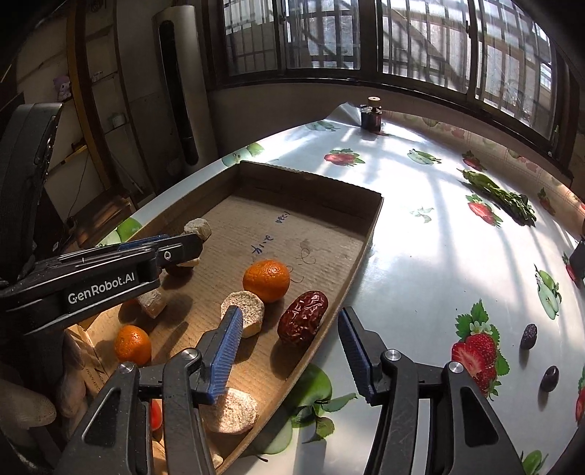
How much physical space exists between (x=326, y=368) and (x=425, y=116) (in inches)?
49.38

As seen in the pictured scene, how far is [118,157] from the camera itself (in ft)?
4.299

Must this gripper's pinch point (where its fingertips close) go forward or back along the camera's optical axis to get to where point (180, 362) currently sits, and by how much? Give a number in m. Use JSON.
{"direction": "back", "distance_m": 0.063}

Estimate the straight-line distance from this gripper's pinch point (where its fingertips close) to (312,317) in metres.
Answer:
0.018

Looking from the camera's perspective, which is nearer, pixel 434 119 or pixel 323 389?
pixel 323 389

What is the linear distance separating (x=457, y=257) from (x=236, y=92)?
5.970ft

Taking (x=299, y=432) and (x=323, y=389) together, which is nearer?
(x=299, y=432)

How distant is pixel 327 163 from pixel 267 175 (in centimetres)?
12.7

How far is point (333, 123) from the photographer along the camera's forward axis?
1.731ft

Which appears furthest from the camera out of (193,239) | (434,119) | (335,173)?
(434,119)

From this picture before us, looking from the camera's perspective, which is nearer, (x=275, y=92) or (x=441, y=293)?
(x=441, y=293)

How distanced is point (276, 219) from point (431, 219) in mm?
194

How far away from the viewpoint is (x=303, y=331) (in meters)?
0.134

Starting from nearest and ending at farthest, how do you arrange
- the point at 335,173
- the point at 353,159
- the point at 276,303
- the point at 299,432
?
1. the point at 299,432
2. the point at 276,303
3. the point at 335,173
4. the point at 353,159

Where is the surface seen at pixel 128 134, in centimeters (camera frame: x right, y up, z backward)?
(-128.4, 94.8, -127.1)

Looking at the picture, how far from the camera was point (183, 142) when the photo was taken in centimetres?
153.8

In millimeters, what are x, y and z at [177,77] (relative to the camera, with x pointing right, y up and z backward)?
(-830, 1297, -1128)

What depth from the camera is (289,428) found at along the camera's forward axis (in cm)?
11.0

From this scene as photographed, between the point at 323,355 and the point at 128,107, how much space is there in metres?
2.001

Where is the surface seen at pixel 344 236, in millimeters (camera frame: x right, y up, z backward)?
(57, 17, -225)

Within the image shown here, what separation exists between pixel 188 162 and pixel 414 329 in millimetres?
1983

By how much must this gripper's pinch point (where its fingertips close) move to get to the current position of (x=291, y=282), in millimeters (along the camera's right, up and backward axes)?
(1, 11, -59)

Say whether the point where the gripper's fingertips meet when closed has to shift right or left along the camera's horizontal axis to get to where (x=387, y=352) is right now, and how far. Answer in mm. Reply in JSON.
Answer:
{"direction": "right", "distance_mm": 38}

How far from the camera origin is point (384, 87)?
0.878 m

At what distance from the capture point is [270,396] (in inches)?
4.91

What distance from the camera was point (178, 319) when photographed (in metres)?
0.166

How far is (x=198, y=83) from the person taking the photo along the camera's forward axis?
130.3 centimetres
